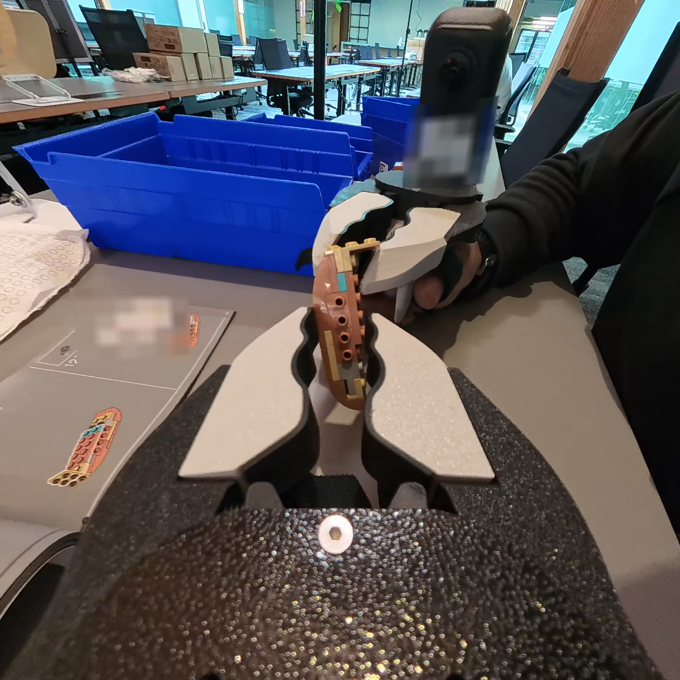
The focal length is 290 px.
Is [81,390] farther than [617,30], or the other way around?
[617,30]

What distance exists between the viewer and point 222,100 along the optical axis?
2200mm

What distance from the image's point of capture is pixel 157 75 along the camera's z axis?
1.913 metres

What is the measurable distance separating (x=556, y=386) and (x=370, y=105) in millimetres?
831

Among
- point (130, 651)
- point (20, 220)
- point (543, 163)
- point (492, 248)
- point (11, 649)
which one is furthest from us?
point (20, 220)

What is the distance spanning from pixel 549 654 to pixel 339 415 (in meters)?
0.171

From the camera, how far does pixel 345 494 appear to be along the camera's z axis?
167 millimetres

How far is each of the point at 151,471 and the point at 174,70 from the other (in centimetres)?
295.8

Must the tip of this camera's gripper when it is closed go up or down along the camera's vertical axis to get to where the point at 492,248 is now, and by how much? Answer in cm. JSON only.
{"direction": "up", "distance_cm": 8.0}

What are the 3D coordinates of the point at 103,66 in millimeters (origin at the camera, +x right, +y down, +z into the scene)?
(-1692, -1958, 2042)

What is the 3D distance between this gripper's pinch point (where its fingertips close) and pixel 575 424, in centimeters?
20.4

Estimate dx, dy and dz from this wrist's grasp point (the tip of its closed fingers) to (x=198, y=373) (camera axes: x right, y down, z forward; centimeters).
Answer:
(-10.8, 3.7, 7.8)

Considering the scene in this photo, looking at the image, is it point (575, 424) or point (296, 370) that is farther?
point (575, 424)

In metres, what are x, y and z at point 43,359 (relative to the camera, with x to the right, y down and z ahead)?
(-0.229, 0.015, 0.220)

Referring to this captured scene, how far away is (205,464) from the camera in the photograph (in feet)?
0.208

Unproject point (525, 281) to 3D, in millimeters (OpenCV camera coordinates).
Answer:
(224, -71, 344)

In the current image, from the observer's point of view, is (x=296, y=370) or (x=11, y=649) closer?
(x=296, y=370)

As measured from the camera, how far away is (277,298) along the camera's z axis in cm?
29.4

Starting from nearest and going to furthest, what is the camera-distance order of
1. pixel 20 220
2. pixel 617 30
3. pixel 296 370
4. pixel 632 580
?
pixel 296 370
pixel 632 580
pixel 20 220
pixel 617 30

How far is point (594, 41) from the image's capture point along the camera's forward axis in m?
1.049

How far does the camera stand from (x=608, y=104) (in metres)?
3.451

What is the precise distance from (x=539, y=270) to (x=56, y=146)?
1.822ft

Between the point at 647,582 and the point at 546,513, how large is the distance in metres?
0.179

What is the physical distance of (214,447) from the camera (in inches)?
2.64

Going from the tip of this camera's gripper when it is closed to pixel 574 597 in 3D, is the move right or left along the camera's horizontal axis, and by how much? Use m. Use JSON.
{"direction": "right", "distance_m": 0.038}

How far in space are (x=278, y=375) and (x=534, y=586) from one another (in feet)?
0.234

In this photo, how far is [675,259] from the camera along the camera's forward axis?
0.663 ft
